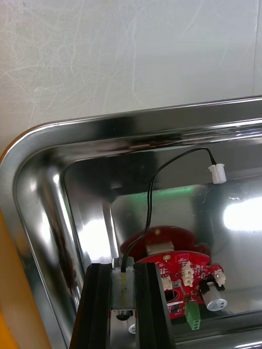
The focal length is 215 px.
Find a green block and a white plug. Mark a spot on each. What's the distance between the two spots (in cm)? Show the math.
Green block: pixel (192, 315), depth ≈ 17.5 cm
White plug: pixel (217, 173), depth ≈ 14.1 cm
Gap in the image plane ≈ 11.9 cm
Depth gap = 17.5 − 14.1 = 3.4 cm
Total distance = √(gap in the image plane² + depth gap²) = √(11.9² + 3.4²) = 12.4 cm
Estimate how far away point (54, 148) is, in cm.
11.0
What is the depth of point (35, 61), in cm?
12.0
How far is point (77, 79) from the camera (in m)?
0.125
